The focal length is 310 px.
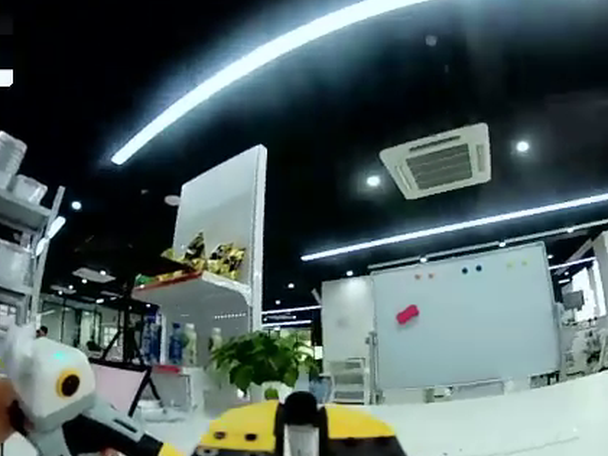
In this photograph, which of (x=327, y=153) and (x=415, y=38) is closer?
(x=415, y=38)

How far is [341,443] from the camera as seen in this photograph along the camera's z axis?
72mm

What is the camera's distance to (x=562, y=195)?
331.7cm

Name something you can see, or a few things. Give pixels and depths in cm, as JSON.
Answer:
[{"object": "plant", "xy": [262, 360], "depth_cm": 89.7}, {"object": "whiteboard", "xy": [464, 316], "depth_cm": 118.6}]

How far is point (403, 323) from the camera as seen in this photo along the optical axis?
4.334ft

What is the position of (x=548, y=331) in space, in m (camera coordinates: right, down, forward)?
(1.065, 0.416, 0.951)

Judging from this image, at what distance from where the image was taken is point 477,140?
84.64 inches

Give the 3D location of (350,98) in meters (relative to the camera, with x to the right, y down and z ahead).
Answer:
(0.412, -1.180, 2.572)

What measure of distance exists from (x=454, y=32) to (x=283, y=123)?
1789mm

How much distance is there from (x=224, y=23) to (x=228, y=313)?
205.0 centimetres

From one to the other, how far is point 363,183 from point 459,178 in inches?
48.51

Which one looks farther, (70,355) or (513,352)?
(513,352)

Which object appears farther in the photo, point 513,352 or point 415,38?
point 415,38

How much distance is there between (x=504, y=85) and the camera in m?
2.140

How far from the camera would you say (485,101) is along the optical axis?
7.727ft

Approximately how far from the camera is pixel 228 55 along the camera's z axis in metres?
2.138

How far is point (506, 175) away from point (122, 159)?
169.25 inches

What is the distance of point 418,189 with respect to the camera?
2.855 meters
